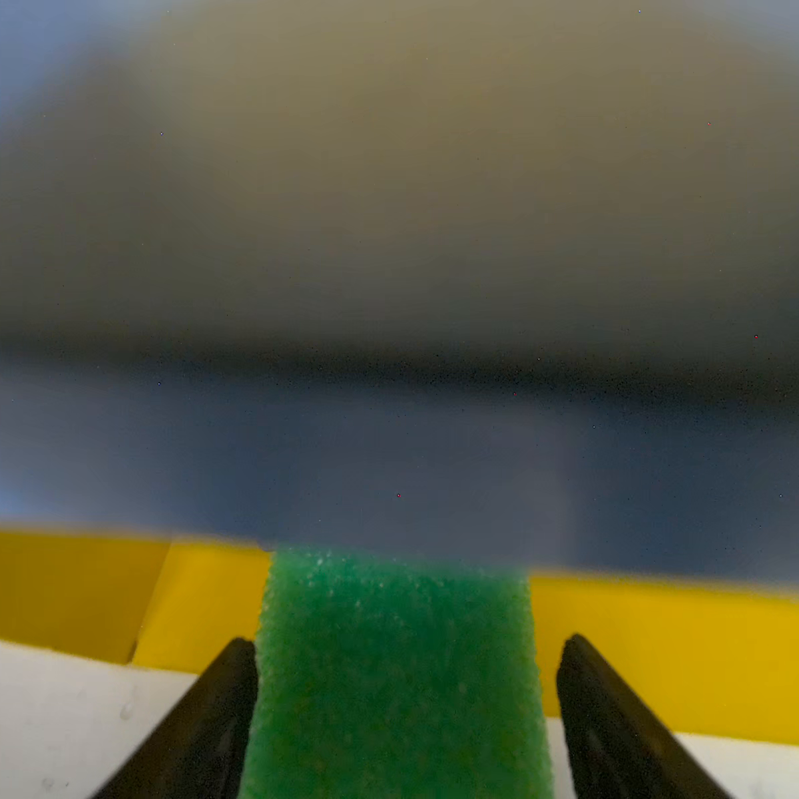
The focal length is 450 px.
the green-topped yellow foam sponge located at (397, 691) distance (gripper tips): 1.5 centimeters
